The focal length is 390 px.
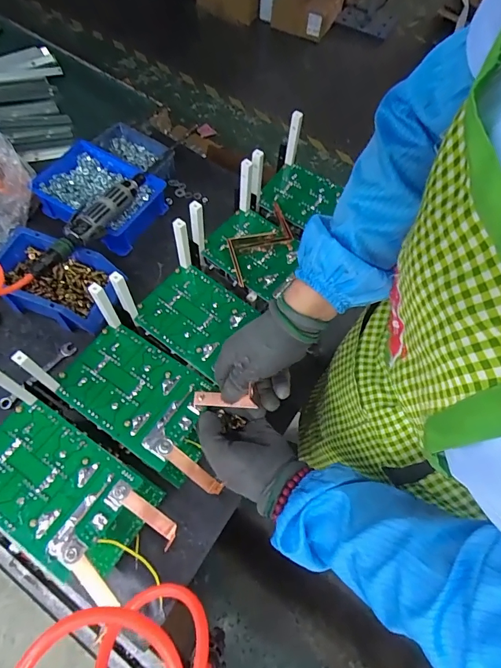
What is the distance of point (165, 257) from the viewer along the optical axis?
0.697 meters

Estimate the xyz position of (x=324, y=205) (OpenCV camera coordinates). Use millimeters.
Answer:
(114, -198, 596)

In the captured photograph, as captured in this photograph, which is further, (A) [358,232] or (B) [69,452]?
(B) [69,452]

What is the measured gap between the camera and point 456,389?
21.4cm

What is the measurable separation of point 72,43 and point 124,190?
6.901ft

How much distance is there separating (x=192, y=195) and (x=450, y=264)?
634 millimetres

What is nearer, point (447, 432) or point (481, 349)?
point (481, 349)

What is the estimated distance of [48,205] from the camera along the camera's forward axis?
0.687m

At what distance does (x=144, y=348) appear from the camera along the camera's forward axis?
477 millimetres

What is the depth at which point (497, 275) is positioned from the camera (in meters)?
0.181

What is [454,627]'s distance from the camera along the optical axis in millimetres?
258

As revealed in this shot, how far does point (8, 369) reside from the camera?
1.894 ft

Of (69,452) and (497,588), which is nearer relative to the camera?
(497,588)

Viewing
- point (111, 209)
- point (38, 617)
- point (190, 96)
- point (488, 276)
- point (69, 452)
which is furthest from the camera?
point (190, 96)

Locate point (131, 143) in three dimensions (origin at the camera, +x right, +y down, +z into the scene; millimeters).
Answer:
(-236, -377, 768)

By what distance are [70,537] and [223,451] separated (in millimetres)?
171

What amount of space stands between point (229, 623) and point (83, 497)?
3.011 ft

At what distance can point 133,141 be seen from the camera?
0.766 metres

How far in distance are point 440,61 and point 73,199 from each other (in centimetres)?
60.7

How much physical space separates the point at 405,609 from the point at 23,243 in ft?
2.194

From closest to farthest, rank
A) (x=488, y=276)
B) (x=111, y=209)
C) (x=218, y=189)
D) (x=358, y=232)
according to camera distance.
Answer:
(x=488, y=276)
(x=358, y=232)
(x=111, y=209)
(x=218, y=189)

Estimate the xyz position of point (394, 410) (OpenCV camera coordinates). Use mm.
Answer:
(145, 77, 392)

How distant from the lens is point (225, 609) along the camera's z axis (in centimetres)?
108.0
